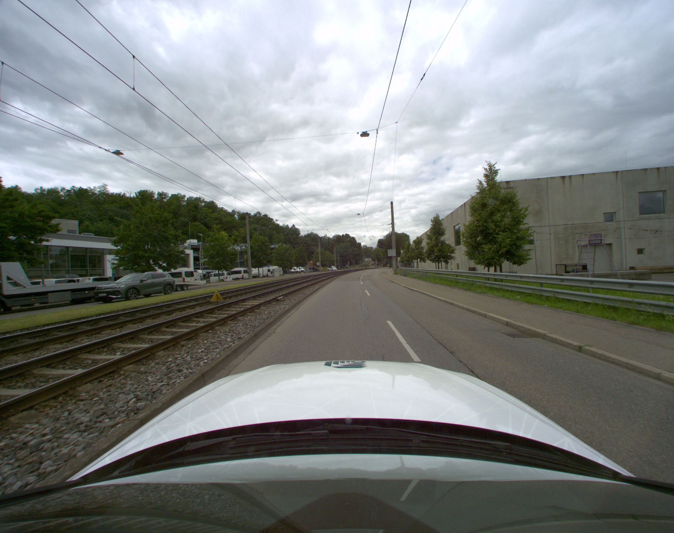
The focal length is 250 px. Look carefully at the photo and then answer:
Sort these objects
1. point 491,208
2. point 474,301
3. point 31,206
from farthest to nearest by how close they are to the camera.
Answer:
point 31,206 > point 491,208 > point 474,301

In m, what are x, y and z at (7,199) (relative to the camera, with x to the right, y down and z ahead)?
(-20.08, -3.87, 15.16)

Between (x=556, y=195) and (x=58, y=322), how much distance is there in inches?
1113

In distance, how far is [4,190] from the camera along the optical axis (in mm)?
15533

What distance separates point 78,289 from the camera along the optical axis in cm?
1526

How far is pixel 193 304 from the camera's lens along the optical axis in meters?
10.8

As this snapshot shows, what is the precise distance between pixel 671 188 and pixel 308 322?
2767 cm

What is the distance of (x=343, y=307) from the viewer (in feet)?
30.1

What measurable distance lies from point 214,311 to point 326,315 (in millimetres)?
4459

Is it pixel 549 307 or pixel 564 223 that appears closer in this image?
pixel 549 307

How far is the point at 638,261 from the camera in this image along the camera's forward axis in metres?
18.3

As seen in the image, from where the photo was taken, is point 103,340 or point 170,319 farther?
point 170,319

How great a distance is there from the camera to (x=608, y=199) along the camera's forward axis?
18592mm

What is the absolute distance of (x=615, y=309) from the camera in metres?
6.40

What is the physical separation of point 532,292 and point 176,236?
31630 millimetres

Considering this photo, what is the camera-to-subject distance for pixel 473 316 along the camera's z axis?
24.8 ft

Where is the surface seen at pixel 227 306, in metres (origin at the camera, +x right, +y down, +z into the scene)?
(-4.73, 1.70, 10.41)

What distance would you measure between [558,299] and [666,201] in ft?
64.2

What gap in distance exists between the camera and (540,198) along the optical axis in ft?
63.2

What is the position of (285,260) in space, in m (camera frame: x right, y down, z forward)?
(-13.79, -1.11, 61.65)

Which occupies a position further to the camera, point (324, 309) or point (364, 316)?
point (324, 309)

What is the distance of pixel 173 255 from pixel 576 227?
35652 millimetres

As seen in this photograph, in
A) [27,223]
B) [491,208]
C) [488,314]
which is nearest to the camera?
[488,314]
